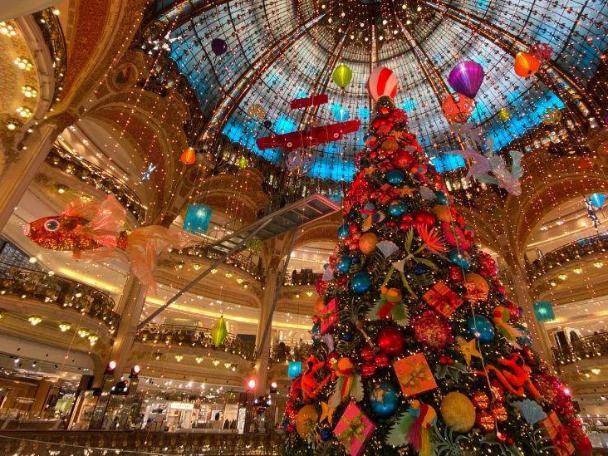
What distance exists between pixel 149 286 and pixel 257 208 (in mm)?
11153

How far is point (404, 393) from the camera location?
346cm

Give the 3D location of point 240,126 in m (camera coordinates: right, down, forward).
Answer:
(-3.21, -5.18, 18.14)

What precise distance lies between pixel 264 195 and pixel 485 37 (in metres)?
12.5

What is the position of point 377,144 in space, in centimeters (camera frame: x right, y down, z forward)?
(119, -134, 565)

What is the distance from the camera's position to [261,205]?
19.6 m

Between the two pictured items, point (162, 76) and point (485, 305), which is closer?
point (485, 305)

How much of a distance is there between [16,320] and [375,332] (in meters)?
13.9

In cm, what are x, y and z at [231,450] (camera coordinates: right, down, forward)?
(-249, 768, 1262)

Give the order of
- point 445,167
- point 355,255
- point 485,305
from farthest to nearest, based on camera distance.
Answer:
point 445,167
point 355,255
point 485,305

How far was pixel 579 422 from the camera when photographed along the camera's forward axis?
12.1ft

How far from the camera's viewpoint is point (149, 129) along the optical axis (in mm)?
15052

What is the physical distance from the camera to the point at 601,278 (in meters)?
17.4

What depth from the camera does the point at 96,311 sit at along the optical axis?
42.7 feet

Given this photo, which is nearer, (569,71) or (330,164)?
(569,71)

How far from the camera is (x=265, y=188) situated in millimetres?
19337

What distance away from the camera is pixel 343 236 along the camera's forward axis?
5120mm

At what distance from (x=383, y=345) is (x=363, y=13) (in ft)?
51.4

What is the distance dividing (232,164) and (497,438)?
16631mm

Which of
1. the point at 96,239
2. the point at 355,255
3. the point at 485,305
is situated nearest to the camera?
the point at 485,305

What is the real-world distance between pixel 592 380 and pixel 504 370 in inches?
698

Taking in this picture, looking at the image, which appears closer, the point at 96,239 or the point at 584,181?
the point at 96,239

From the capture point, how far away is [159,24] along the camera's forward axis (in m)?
12.7
